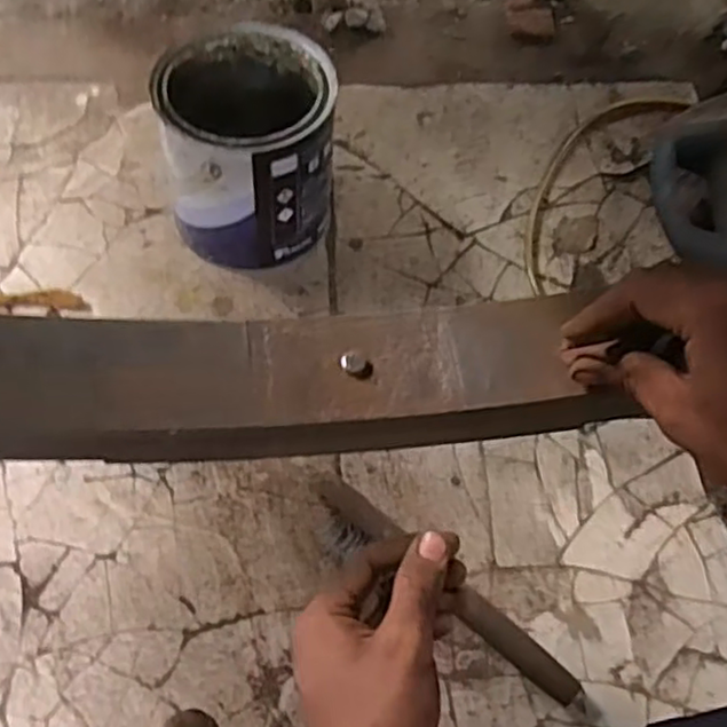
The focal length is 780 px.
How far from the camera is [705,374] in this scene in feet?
1.06

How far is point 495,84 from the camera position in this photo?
2.727 feet

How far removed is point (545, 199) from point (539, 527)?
32.5cm

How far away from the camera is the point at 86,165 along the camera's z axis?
74.8 centimetres

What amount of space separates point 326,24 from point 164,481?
0.55 meters

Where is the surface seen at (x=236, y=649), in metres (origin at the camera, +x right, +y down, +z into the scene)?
(-0.091, 0.204, 0.551)

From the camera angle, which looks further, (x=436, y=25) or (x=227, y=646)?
(x=436, y=25)

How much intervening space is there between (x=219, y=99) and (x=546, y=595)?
502 millimetres

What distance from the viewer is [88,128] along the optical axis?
0.77m

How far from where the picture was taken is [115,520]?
1.937 feet

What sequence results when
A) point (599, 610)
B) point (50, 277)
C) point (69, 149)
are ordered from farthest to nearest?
point (69, 149) → point (50, 277) → point (599, 610)

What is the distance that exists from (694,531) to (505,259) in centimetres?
28.5

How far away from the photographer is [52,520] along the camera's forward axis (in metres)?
0.58

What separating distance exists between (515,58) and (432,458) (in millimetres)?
470

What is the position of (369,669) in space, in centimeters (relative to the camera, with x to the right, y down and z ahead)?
(0.2, 13.3, 33.9)

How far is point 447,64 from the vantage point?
850mm

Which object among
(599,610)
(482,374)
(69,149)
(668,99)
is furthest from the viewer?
(668,99)

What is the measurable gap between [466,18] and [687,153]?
30.4cm

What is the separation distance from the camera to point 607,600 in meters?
0.59

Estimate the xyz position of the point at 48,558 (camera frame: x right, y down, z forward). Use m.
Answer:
(-0.235, 0.145, 0.570)

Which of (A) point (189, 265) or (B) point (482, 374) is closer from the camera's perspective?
(B) point (482, 374)

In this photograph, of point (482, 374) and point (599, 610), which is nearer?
point (482, 374)

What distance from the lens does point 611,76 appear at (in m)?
0.84
